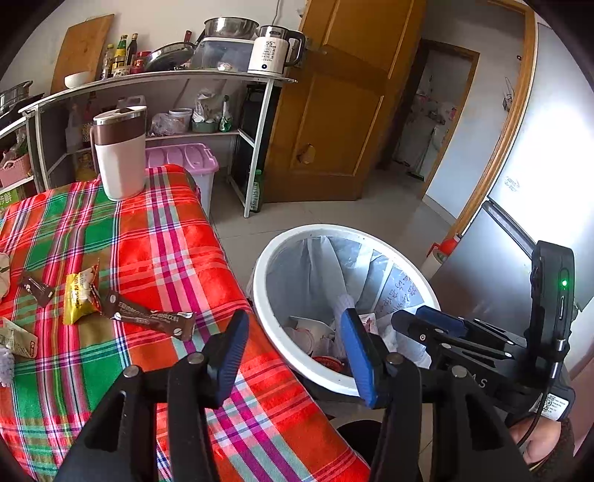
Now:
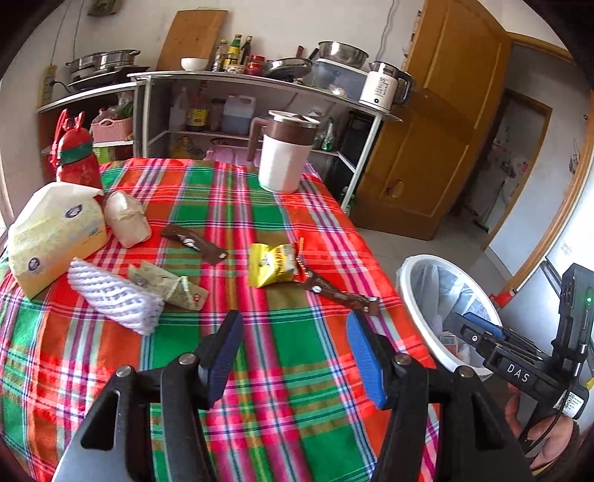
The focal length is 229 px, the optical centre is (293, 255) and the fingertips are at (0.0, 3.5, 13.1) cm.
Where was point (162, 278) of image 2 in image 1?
[11, 331]
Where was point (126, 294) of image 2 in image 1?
out of view
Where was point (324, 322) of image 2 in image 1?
[128, 355]
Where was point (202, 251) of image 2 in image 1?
[35, 295]
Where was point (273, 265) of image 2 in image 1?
[74, 298]
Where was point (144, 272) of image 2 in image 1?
[1, 329]
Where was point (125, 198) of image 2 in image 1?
out of view
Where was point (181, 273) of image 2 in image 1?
[24, 322]
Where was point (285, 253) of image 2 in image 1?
[81, 281]
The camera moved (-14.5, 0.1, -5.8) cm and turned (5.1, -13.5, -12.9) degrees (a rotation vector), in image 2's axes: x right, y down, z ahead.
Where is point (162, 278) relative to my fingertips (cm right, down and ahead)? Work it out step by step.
Match in image 1: (11, 331)
Lens distortion: too large to triangulate
Depth by eye ≈ 19.0 cm
Right of the camera ≈ -12.3 cm
Down from the camera ≈ 2.2 cm
From the fingertips = (right, down, depth) - fingertips = (-12.3, 2.2, 19.0) - (0.0, 3.5, 13.1) = (-12.3, -1.3, 5.9) cm
Between the fingers? no
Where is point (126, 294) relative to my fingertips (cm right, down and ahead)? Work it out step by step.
Match in image 1: out of view, so can't triangulate
Depth by eye ≈ 14.3 cm
Right of the camera ≈ -13.2 cm
Down from the camera ≈ 3.1 cm
From the fingertips = (right, down, depth) - fingertips = (-13.2, 3.1, 14.3) - (0.0, 3.5, 13.1) = (-13.2, -0.4, 1.2) cm
Between the fingers? no
